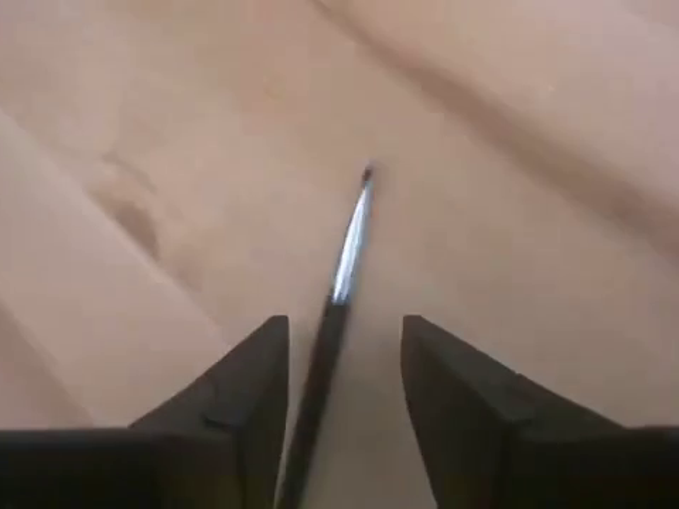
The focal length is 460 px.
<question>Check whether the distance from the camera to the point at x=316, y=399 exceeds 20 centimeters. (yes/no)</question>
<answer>no</answer>
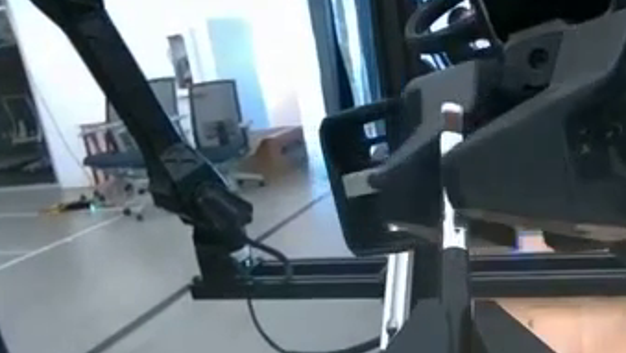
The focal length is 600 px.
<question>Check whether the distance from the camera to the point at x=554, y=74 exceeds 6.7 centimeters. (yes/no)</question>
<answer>yes</answer>
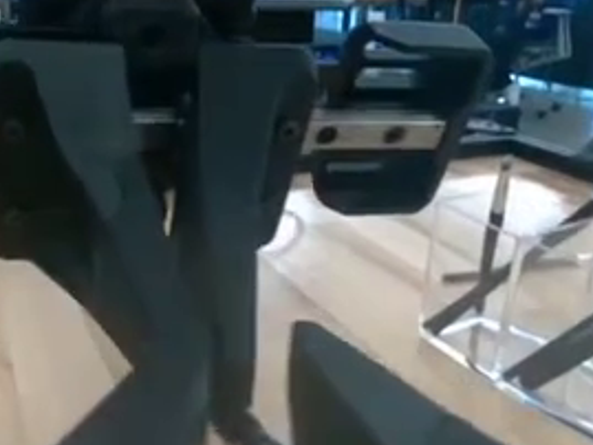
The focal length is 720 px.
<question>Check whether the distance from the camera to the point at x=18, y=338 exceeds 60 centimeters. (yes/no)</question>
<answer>no</answer>
